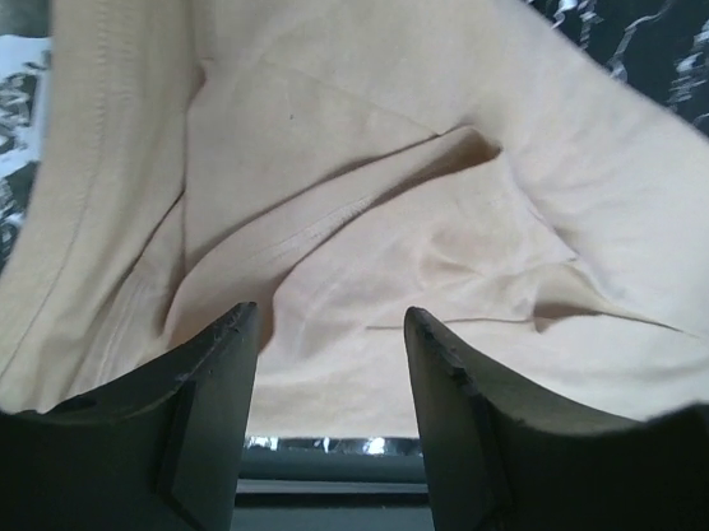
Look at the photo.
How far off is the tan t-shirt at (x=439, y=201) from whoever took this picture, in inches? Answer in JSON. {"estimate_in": 9.5}
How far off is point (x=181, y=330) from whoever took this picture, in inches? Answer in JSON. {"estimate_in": 8.5}
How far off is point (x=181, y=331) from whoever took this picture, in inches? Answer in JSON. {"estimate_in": 8.5}
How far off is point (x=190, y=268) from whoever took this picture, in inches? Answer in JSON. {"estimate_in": 8.1}
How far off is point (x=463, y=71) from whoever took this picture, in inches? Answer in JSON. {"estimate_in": 8.5}
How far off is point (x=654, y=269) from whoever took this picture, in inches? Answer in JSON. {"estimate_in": 13.5}
